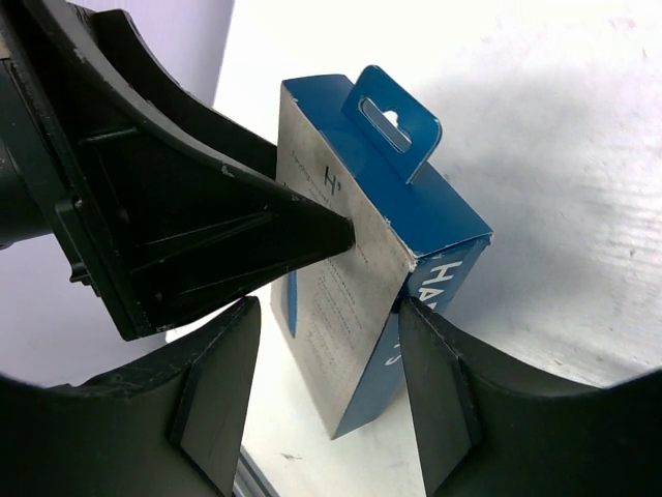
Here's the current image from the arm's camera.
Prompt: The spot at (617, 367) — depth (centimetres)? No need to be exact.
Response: Approx. 18 cm.

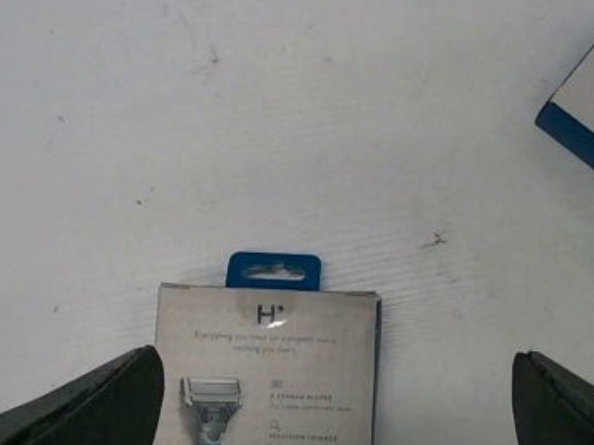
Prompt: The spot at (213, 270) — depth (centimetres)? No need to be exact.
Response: Approx. 38 cm.

